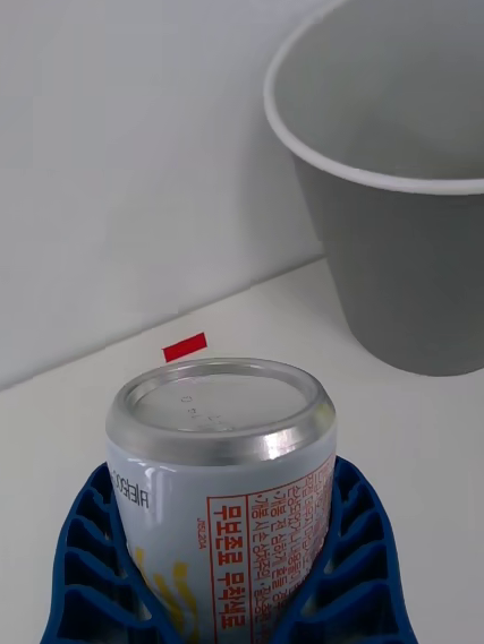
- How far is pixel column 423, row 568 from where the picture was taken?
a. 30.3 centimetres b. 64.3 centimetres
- a
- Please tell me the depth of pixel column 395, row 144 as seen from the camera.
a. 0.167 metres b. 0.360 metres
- b
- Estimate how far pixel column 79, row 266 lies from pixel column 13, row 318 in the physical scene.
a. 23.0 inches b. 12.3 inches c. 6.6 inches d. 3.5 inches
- d
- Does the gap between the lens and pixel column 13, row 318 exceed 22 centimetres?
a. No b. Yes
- b
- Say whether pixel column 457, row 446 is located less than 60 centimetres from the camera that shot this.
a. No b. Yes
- b
